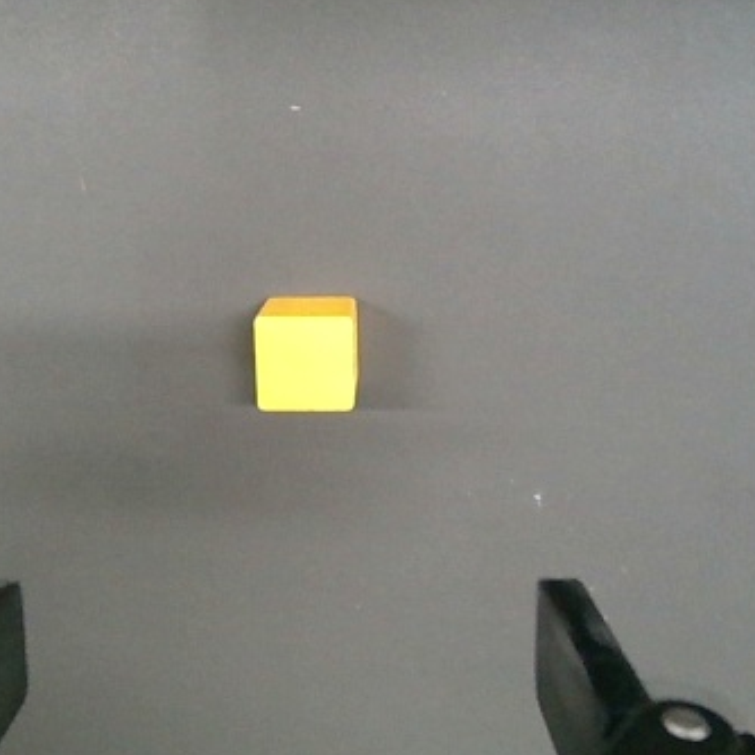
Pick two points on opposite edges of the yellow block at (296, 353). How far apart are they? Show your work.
True span ≈ 5.0 cm
Edges: (256, 353), (356, 353)
Span in the image = 356 - 256 = 100 px
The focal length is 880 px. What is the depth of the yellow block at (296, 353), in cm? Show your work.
Distance = focal length * true span / span in the image = 880 * 5.0 / 100 = 44.0 cm
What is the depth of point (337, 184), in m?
0.47
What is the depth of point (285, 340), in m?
0.44
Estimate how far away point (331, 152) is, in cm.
46.8
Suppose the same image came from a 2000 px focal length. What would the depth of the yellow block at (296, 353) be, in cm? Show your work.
Distance = focal length * true span / span in the image = 2000 * 5.0 / 100 = 100.0 cm
